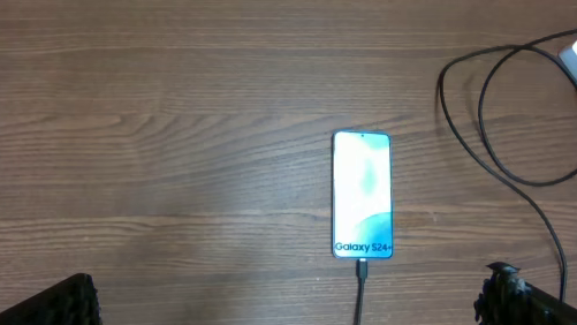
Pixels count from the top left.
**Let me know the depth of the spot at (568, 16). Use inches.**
Approximately 22.6 in.

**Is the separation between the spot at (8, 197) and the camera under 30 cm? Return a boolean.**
False

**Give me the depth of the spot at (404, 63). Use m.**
Approximately 0.517 m.

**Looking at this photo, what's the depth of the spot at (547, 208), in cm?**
Approximately 51.3 cm.

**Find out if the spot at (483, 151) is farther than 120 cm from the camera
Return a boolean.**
False

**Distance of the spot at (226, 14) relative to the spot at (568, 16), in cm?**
Approximately 51.5 cm.

